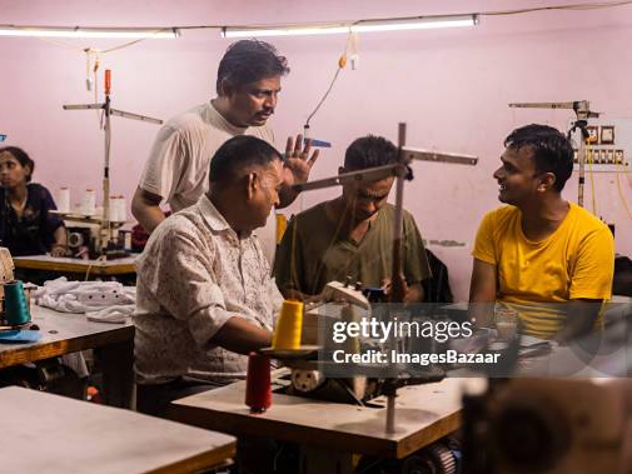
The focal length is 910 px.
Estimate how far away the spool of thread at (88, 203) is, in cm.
605.5
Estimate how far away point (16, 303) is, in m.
3.162
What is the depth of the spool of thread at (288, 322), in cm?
225.2
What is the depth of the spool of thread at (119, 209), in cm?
586.7
